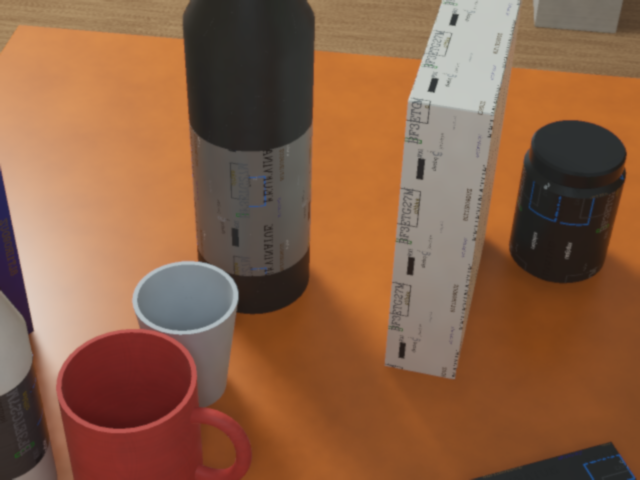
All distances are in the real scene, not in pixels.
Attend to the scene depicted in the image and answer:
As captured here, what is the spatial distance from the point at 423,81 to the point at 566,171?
0.612 feet

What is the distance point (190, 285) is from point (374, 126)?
0.34 meters

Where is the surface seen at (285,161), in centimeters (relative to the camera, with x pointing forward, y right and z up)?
(77.8, -2.4, 5.4)

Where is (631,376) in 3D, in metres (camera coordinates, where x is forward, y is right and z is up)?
(0.824, 0.228, -0.100)

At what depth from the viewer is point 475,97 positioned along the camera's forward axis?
678 mm

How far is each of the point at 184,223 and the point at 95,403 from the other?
24.3cm

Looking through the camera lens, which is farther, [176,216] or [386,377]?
[176,216]

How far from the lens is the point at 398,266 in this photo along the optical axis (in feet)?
2.49

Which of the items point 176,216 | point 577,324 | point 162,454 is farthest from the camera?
point 176,216

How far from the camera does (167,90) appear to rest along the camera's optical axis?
3.589 feet

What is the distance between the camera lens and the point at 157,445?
665 mm

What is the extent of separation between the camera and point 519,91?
1.11m

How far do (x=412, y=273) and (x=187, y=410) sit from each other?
185 mm

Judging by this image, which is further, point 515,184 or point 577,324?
point 515,184

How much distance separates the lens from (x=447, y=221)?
725mm

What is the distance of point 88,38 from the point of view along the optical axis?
116.4 cm

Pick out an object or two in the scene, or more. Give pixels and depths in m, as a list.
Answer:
- cup [192,308]: 0.798 m
- box [448,181]: 0.704 m

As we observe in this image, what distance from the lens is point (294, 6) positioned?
0.72 metres
